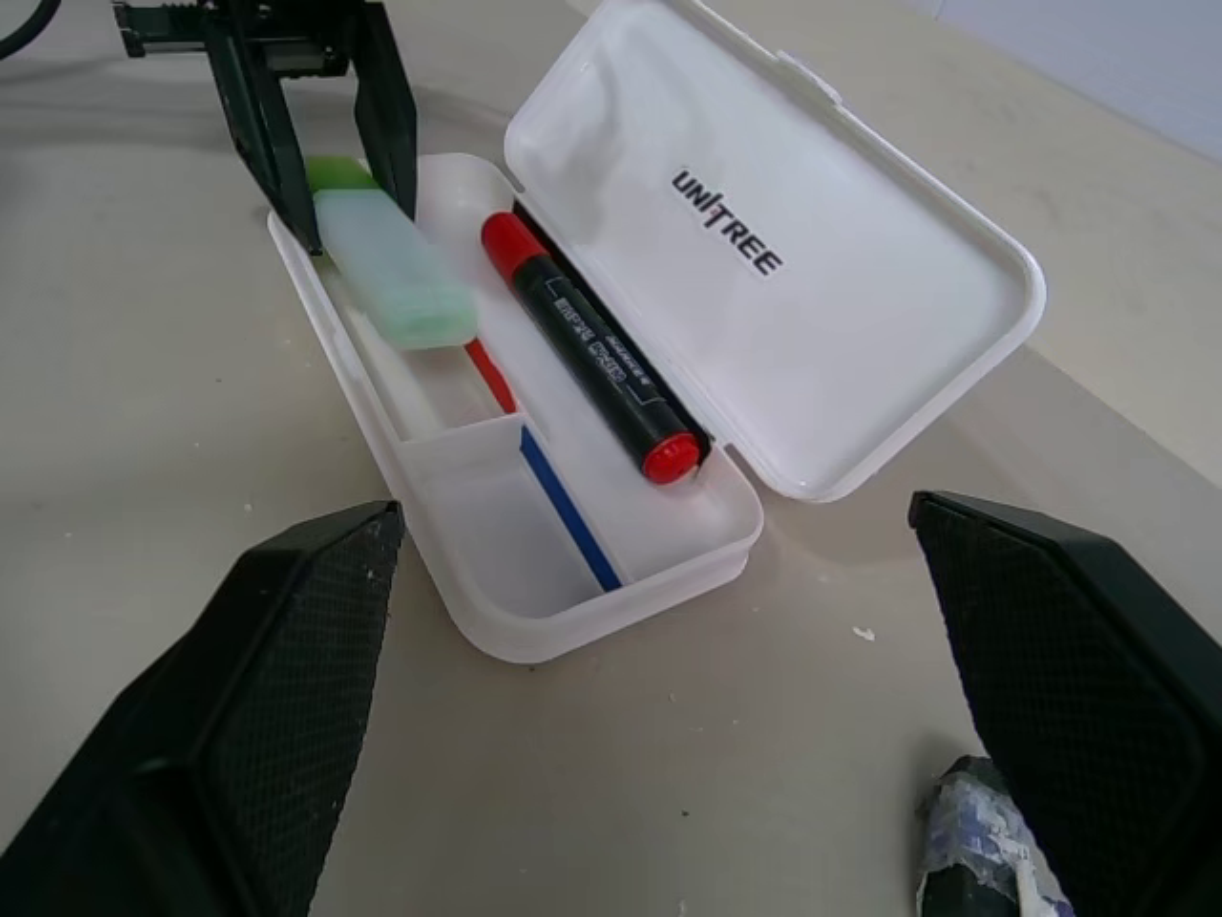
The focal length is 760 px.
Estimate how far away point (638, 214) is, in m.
0.27
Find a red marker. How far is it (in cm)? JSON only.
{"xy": [600, 362], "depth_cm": 23.8}
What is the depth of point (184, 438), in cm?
20.6
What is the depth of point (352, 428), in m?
0.22
